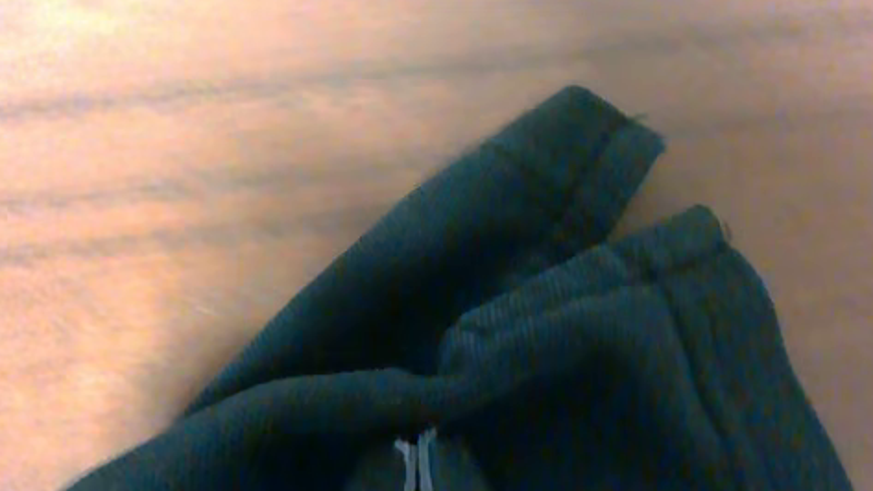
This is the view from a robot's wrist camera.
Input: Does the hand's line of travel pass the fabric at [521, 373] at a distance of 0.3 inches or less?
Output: Nope
